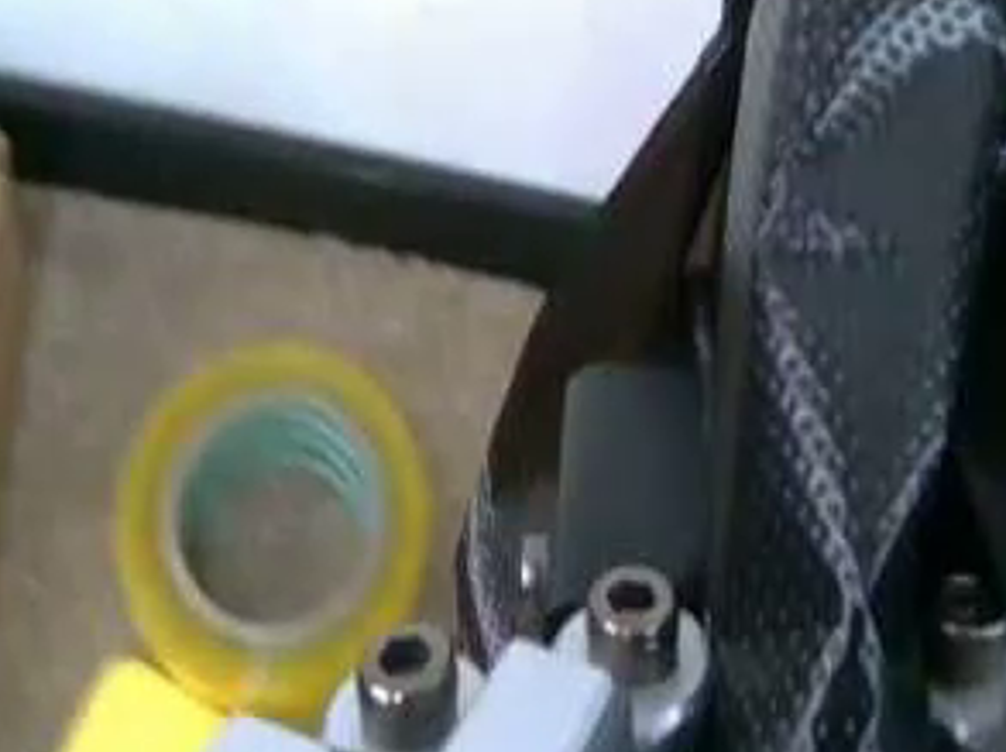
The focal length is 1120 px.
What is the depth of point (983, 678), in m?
0.096
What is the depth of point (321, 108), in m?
0.505
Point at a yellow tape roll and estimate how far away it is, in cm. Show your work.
Location: (269, 403)
Opposite edges: (121, 497), (424, 560)
Size in pixels = sqrt((424 - 121)**2 + (560 - 497)**2) = 309 px
Actual size ~ 11.9 cm
Distance from the camera = focal length * actual size / size in pixels = 1120 * 11.9 / 309 = 43.1 cm
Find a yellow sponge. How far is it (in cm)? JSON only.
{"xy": [139, 729], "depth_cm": 40.7}
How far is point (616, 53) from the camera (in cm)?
49.2
